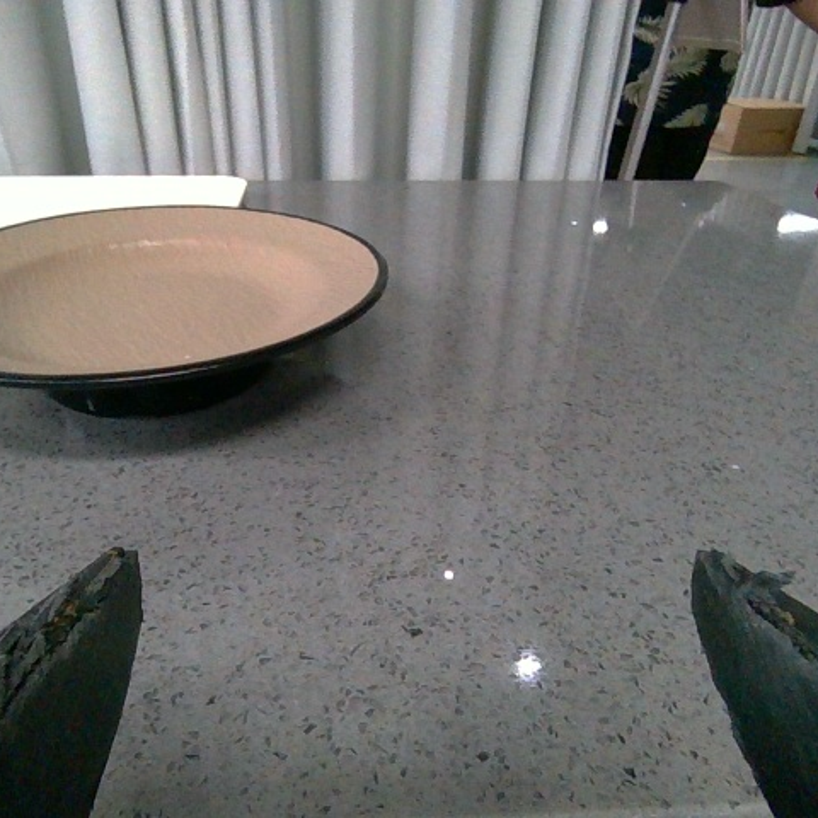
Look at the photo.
Q: Hey, is the plate near (97, 305) within 220 millimeters of your fingertips right now?
A: no
